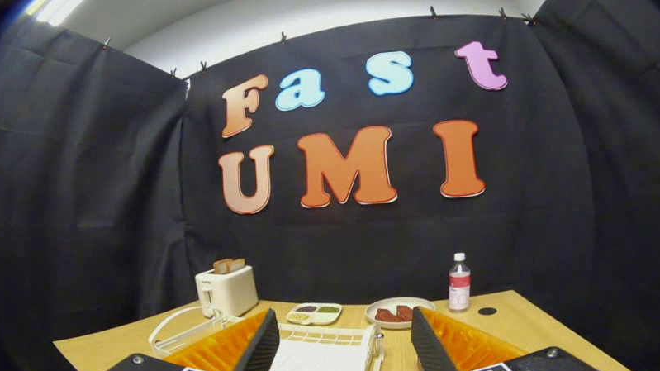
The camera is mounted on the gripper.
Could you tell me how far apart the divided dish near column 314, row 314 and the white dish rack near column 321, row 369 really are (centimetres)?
29.7 centimetres.
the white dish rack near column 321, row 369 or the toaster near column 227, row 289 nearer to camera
The white dish rack.
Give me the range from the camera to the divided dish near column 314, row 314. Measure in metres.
0.674 metres.
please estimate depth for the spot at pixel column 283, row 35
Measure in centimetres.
114.0 centimetres.
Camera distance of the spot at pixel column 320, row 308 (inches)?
28.2 inches.
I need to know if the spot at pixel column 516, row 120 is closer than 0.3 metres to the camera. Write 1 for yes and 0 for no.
0
